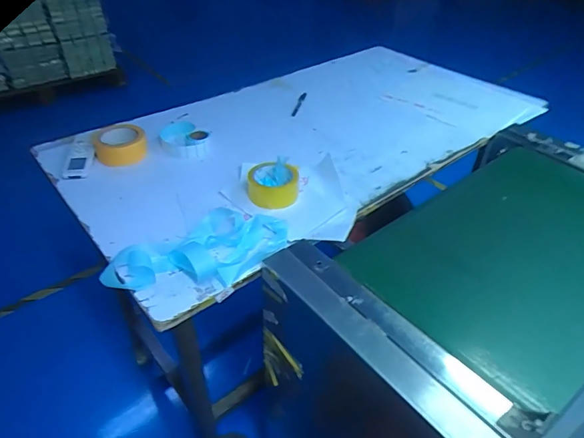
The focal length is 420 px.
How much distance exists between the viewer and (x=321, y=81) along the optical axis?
1.261 metres

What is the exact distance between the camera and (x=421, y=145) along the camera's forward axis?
1.008m

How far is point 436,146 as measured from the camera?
1006 millimetres

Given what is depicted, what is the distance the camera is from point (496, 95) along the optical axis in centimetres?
127.6

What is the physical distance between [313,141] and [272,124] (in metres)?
0.160

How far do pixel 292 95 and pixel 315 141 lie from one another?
23.9 cm

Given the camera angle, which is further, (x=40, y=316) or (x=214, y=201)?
(x=40, y=316)

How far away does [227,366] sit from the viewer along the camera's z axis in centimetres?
155.4

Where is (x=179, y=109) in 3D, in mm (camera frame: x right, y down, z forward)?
(-304, -296, 1149)

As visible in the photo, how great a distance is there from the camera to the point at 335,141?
1052 mm

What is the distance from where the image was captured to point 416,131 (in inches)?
40.99

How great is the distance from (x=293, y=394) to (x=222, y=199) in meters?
0.513

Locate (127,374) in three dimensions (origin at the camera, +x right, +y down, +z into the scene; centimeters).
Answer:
(-60.1, 56.8, 154.9)

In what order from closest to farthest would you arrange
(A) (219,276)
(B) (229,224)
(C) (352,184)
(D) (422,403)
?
(D) (422,403) < (A) (219,276) < (B) (229,224) < (C) (352,184)

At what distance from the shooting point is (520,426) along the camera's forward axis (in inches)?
18.55

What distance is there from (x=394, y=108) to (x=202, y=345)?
3.554ft

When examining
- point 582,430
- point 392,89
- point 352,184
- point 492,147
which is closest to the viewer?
point 582,430

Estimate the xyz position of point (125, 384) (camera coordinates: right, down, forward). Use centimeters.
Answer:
(-60.8, 60.4, 154.7)

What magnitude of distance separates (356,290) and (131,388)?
1243 mm

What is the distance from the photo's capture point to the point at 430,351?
0.556 m

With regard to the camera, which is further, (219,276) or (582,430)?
(219,276)

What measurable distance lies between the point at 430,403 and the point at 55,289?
157.6cm

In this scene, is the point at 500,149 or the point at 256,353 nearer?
the point at 500,149
